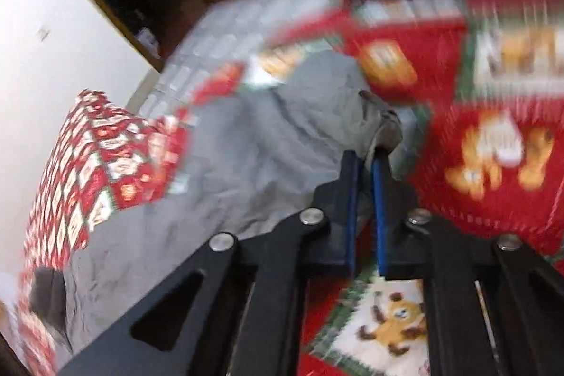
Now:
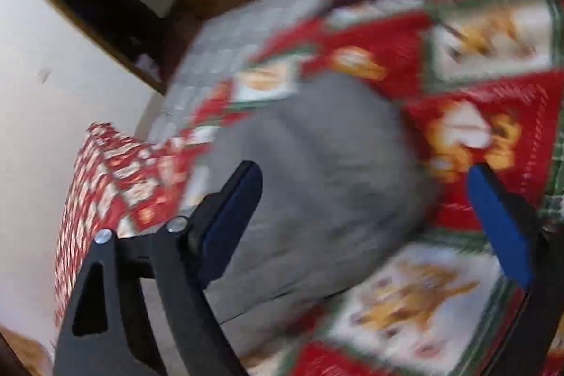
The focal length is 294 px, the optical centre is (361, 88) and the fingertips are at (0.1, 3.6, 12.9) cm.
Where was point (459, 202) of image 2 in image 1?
[486, 216]
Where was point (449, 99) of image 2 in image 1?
[487, 108]
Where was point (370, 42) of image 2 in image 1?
[404, 40]
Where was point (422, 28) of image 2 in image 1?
[463, 32]
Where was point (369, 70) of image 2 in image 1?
[400, 69]
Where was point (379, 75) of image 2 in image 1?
[412, 75]
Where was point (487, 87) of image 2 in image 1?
[524, 101]
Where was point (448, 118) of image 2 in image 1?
[485, 128]
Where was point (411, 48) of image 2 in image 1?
[450, 51]
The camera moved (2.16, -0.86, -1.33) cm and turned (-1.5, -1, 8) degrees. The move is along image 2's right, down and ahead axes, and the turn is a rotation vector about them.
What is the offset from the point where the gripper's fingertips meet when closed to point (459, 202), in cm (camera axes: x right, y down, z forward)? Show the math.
Match in image 1: (486, 216)
Lens distortion: too large to triangulate
Depth: about 13.9 cm
Right of the camera: about 5.2 cm
Down from the camera: about 6.0 cm
Offset = (right, down, depth) - fingertips = (5.2, 6.0, 13.9) - (0.1, 3.6, 12.9) = (5.1, 2.4, 1.0) cm
Would closing now pinch that exact spot? no
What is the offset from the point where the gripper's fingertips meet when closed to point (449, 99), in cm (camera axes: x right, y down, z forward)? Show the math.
Match in image 1: (487, 108)
Lens distortion: too large to triangulate
Depth: about 16.5 cm
Right of the camera: about 5.1 cm
Down from the camera: about 0.7 cm
Offset = (right, down, depth) - fingertips = (5.1, 0.7, 16.5) - (0.1, 3.6, 12.9) = (5.0, -2.9, 3.6) cm
Would closing now pinch that exact spot? no
